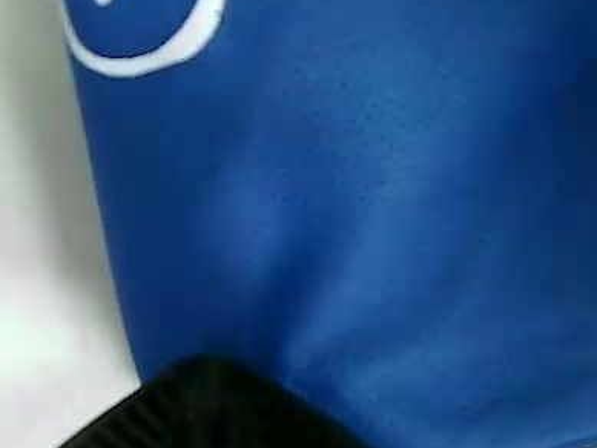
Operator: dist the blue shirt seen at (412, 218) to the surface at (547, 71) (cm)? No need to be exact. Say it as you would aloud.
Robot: four centimetres
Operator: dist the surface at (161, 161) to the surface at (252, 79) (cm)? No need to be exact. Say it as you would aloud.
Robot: two centimetres
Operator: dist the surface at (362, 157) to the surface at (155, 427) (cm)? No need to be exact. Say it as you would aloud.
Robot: six centimetres
